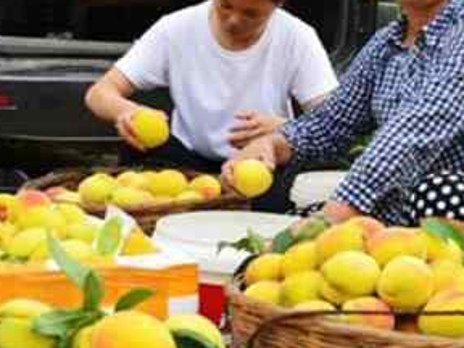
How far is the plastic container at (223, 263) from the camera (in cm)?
233.2
